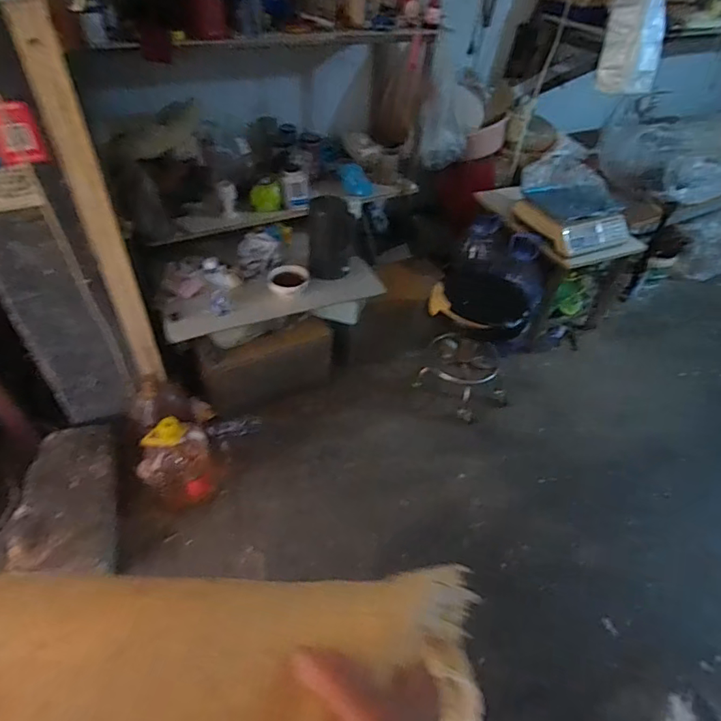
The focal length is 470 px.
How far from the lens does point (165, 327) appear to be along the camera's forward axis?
1.32 m

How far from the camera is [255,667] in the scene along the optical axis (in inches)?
9.72

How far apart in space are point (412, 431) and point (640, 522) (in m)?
0.72

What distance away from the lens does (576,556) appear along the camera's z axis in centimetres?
131.8

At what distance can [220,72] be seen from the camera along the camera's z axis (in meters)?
1.55

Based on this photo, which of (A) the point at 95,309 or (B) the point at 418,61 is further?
(B) the point at 418,61

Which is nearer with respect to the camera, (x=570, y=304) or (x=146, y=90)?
(x=146, y=90)

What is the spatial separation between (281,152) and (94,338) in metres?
0.92

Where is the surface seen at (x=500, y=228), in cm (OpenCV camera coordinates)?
(52.4, -49.5, 177.5)

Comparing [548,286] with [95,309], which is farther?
[548,286]

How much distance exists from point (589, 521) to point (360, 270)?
3.366 feet

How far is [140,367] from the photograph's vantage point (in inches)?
52.54

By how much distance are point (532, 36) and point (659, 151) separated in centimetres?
74.6

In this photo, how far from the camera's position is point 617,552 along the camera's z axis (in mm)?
1339

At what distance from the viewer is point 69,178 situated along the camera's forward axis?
40.11 inches

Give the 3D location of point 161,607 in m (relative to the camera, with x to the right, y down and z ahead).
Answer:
(-0.134, 0.167, 0.320)

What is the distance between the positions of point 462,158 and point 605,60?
0.69m

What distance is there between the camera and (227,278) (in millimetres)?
1422

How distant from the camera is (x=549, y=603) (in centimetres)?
124.0

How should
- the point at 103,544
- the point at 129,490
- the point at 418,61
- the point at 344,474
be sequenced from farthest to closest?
the point at 418,61, the point at 344,474, the point at 129,490, the point at 103,544

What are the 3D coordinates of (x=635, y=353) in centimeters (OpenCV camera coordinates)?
(118.3, -2.9, 203.8)

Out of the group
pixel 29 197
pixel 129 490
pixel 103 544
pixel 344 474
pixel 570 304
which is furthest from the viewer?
pixel 570 304

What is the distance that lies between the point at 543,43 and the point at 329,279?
1.52 meters
